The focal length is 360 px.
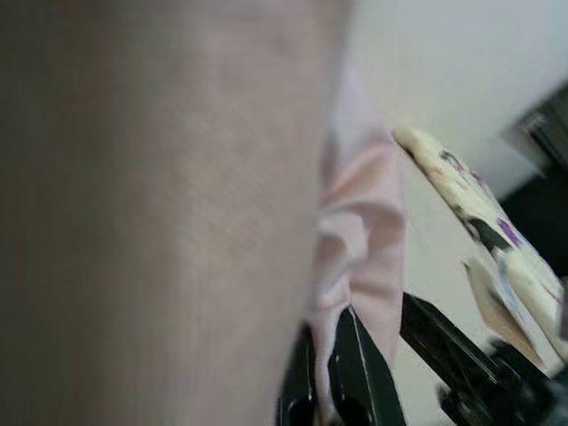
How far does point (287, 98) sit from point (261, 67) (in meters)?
0.011

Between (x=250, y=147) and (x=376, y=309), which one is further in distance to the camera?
(x=376, y=309)

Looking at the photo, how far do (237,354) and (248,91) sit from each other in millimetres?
49

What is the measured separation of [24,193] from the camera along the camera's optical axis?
61 millimetres

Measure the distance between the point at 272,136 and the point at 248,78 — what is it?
0.012 meters

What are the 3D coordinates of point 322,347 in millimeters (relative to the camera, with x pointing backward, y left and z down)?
(-79, -8, 30)

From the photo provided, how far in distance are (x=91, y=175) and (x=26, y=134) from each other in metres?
0.015

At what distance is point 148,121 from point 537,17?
3.584 ft

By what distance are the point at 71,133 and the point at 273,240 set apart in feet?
0.133

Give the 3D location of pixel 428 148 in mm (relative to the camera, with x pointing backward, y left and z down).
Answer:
(-865, -340, -149)

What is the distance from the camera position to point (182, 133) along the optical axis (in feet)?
0.199

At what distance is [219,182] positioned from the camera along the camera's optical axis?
0.209ft

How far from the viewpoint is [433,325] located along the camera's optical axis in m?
0.165

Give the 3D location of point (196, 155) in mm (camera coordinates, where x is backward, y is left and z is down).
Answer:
(-61, 15, -9)

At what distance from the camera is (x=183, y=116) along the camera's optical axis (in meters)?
0.061

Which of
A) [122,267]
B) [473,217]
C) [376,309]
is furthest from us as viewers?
[473,217]

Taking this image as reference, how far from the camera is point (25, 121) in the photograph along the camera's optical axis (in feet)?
0.201

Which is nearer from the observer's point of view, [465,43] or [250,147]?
[250,147]

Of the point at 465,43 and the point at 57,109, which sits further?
the point at 465,43

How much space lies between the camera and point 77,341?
56 millimetres

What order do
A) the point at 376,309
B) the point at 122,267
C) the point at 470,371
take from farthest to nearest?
the point at 470,371 → the point at 376,309 → the point at 122,267

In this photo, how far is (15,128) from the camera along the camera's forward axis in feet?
0.209

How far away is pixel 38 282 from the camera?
5.9cm
